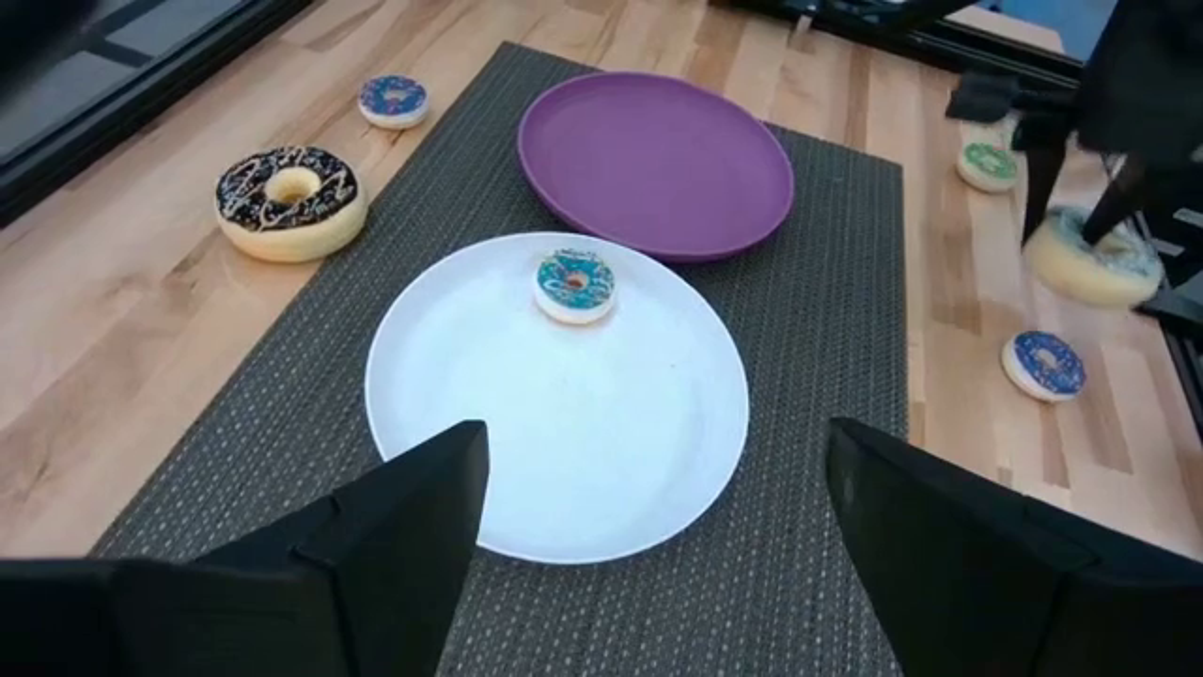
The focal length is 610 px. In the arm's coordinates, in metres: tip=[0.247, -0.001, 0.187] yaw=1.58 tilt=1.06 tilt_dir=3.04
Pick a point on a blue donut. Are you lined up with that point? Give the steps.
Blue donut: pixel (390, 94)
Going straight down, the gripper lands: below the image
Offset right in the image: about -0.141 m
Offset up in the image: about 0.364 m
Image right, in the arm's axes = (cos(yaw), sin(yaw)) = (cos(1.58), sin(1.58)) = (-0.009, 1.000)
Image up, in the arm's axes = (-sin(yaw), cos(yaw)) = (-1.000, -0.009)
Move = offset right * image right + offset up * image up = -0.141 * (-0.009, 1.000) + 0.364 * (-1.000, -0.009) = (-0.363, -0.144) m
Target = tip + move = (0.247, -0.001) + (-0.363, -0.144) = (-0.116, -0.145) m
Length of the move = sqrt((-0.363)^2 + (-0.144)^2) = 0.391 m
Lined up (within 0.02 m)? 0.391 >= 0.02, so no
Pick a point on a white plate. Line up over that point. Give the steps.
White plate: pixel (608, 401)
Going straight down, the gripper lands: below the image
Offset right in the image: about 0.024 m
Offset up in the image: about 0.135 m
Image right, in the arm's axes = (cos(yaw), sin(yaw)) = (cos(1.58), sin(1.58)) = (-0.009, 1.000)
Image up, in the arm's axes = (-sin(yaw), cos(yaw)) = (-1.000, -0.009)
Move = offset right * image right + offset up * image up = 0.024 * (-0.009, 1.000) + 0.135 * (-1.000, -0.009) = (-0.135, 0.023) m
Target = tip + move = (0.247, -0.001) + (-0.135, 0.023) = (0.112, 0.022) m
Length of the move = sqrt((-0.135)^2 + 0.023^2) = 0.137 m
Lined up before the move (within 0.02 m)? 0.137 >= 0.02, so no
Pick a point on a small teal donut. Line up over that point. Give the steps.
Small teal donut: pixel (574, 279)
Going straight down, the gripper lands: below the image
Offset right in the image: about 0.000 m
Offset up in the image: about 0.203 m
Image right, in the arm's axes = (cos(yaw), sin(yaw)) = (cos(1.58), sin(1.58)) = (-0.009, 1.000)
Image up, in the arm's axes = (-sin(yaw), cos(yaw)) = (-1.000, -0.009)
Move = offset right * image right + offset up * image up = 0.000 * (-0.009, 1.000) + 0.203 * (-1.000, -0.009) = (-0.203, -0.002) m
Target = tip + move = (0.247, -0.001) + (-0.203, -0.002) = (0.044, -0.003) m
Length of the move = sqrt((-0.203)^2 + (-0.002)^2) = 0.203 m
Lined up before the move (within 0.02 m)? 0.203 >= 0.02, so no
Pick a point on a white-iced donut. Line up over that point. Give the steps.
White-iced donut: pixel (1109, 273)
Going straight down, the gripper lands: below the image
Offset right in the image: about 0.321 m
Offset up in the image: about 0.215 m
Image right, in the arm's axes = (cos(yaw), sin(yaw)) = (cos(1.58), sin(1.58)) = (-0.009, 1.000)
Image up, in the arm's axes = (-sin(yaw), cos(yaw)) = (-1.000, -0.009)
Move = offset right * image right + offset up * image up = 0.321 * (-0.009, 1.000) + 0.215 * (-1.000, -0.009) = (-0.218, 0.319) m
Target = tip + move = (0.247, -0.001) + (-0.218, 0.319) = (0.029, 0.318) m
Length of the move = sqrt((-0.218)^2 + 0.319^2) = 0.386 m
Lined up before the move (within 0.02 m)? 0.386 >= 0.02, so no
